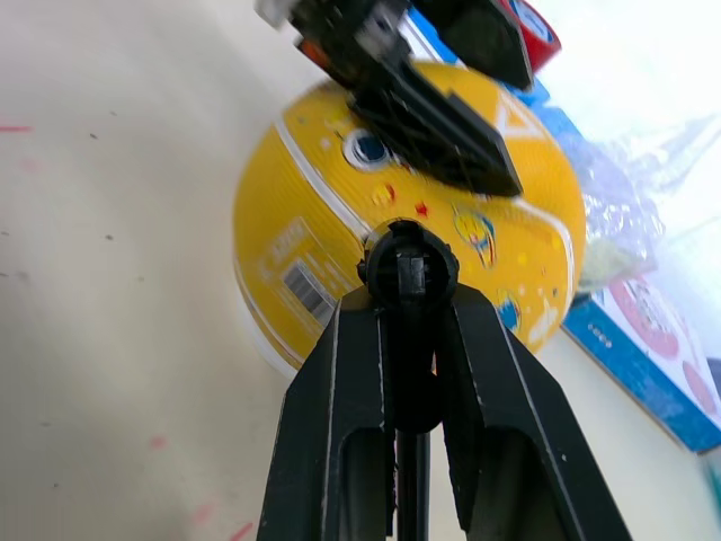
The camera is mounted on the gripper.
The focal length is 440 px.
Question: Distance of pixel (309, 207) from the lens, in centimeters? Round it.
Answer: It's 15 cm away.

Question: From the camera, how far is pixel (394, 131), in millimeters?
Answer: About 151 mm from the camera.

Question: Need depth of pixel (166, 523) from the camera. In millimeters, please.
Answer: Looks like 174 mm.

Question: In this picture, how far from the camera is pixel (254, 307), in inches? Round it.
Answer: Approximately 7 in.

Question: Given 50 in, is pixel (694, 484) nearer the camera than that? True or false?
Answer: True.

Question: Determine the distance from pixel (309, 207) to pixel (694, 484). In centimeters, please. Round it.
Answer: roughly 56 cm

